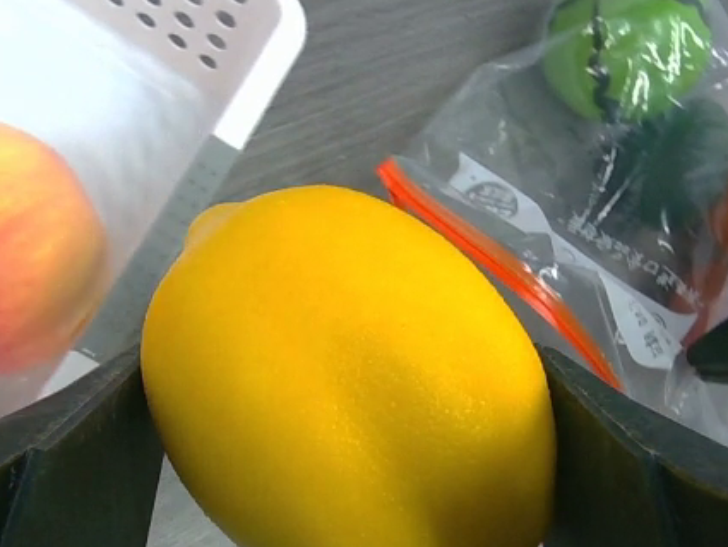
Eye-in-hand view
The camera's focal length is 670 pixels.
range to the point at [175, 144] (centimetres) = 29
range to the point at [316, 278] (centimetres) = 10
range to the point at [16, 182] (centimetres) = 19
range to the point at [192, 460] (centimetres) = 11
range to the point at [504, 364] (centimetres) = 11
